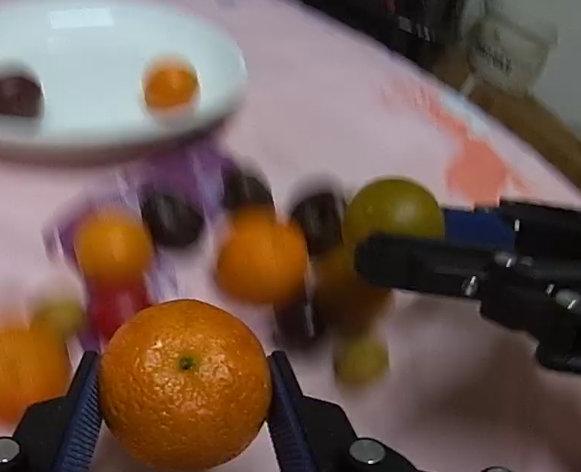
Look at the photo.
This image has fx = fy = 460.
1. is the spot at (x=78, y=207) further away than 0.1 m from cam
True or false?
true
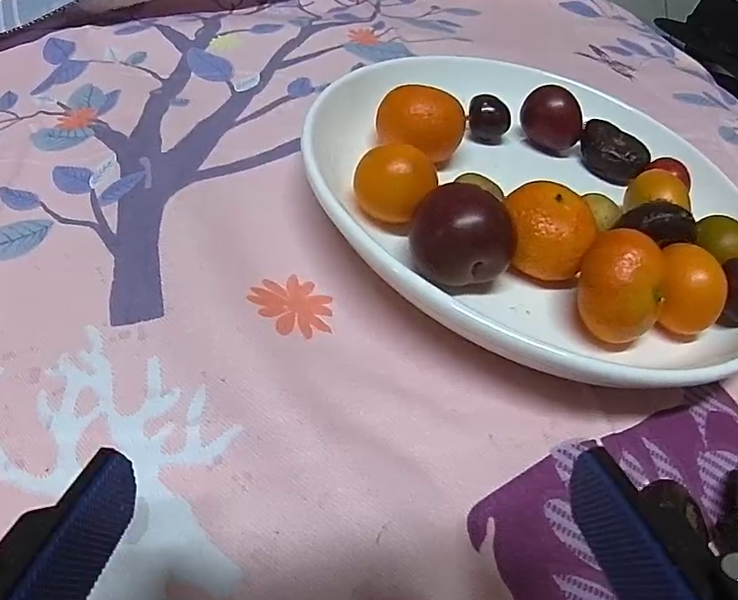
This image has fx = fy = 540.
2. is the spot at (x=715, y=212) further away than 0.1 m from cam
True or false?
true
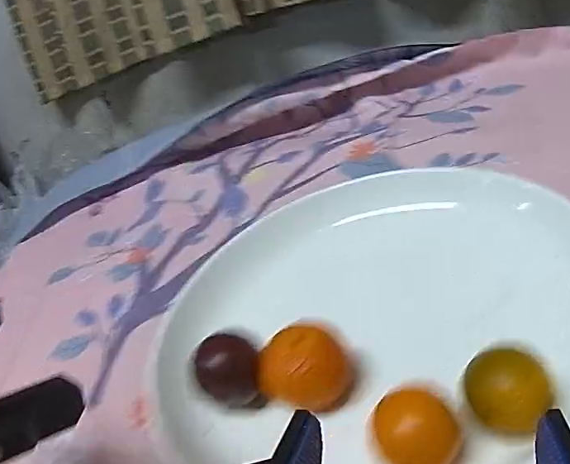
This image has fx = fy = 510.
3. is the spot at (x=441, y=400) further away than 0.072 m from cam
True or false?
true
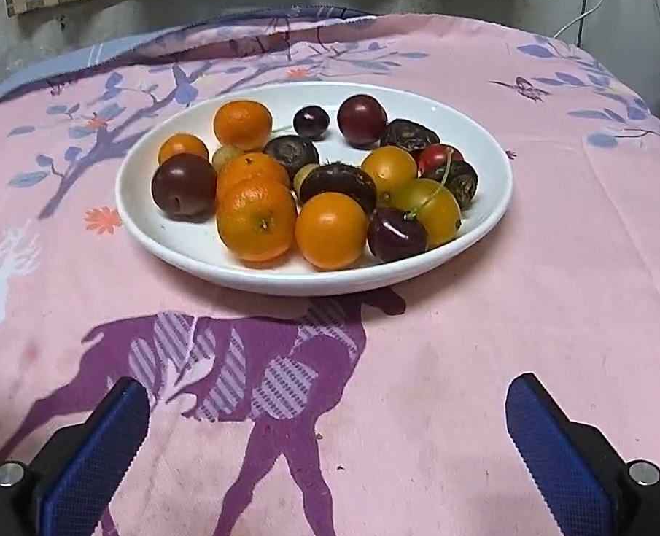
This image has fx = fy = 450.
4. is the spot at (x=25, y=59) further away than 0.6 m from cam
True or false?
true
